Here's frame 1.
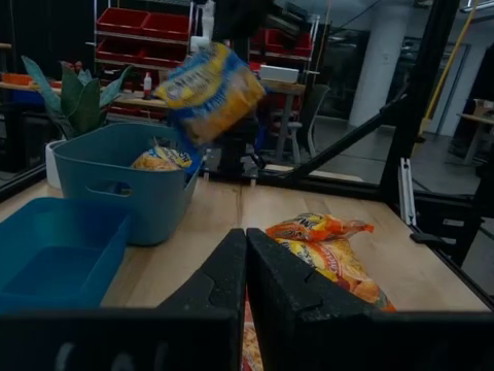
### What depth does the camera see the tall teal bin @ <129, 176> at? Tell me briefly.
1.3 ft.

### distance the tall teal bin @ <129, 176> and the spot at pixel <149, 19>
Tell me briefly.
roughly 11.4 ft

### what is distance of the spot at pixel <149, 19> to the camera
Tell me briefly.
Looks like 10.9 ft.

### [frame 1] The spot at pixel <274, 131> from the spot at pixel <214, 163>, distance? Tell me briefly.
Best guess: 6.6 ft.

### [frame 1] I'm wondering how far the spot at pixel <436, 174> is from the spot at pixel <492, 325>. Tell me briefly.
It's about 13.8 ft.

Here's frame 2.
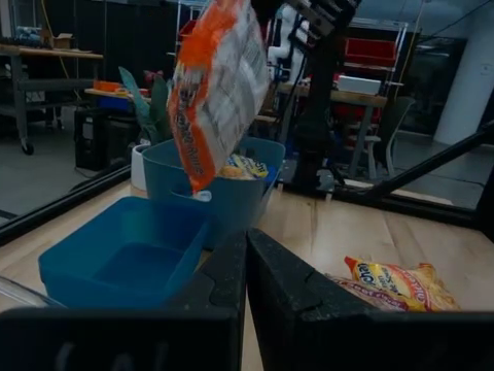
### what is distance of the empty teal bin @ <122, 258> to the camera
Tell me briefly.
I'd estimate 1.4 ft.

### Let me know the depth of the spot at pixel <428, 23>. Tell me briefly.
Around 13.7 ft.

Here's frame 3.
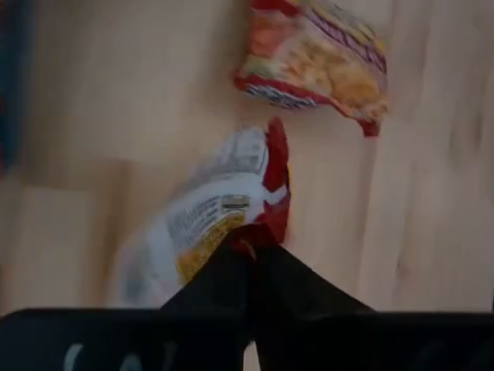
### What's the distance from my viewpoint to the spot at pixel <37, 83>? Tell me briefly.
Maybe 0.6 ft.

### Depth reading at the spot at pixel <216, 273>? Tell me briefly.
About 0.2 ft from the camera.

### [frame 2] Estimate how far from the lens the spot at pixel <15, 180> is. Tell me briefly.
It's about 8.4 ft away.

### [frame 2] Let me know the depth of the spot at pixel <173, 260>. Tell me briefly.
It's roughly 1.4 ft from the lens.

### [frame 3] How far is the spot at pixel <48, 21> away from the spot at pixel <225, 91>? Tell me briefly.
I'd say 0.4 ft.

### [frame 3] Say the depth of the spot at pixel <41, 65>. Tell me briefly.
It's roughly 0.6 ft from the lens.

